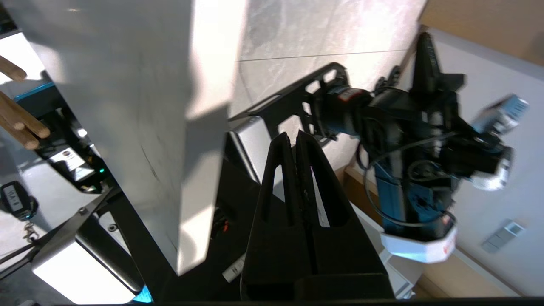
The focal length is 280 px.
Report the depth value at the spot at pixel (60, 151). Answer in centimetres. 56.3 centimetres
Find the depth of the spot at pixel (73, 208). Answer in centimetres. 63.7 centimetres
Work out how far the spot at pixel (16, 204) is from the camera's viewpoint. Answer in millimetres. 367 millimetres
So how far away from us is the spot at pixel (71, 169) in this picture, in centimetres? 59.5 centimetres
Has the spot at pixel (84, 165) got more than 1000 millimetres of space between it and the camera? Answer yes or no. no
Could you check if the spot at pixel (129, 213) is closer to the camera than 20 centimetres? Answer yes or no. no
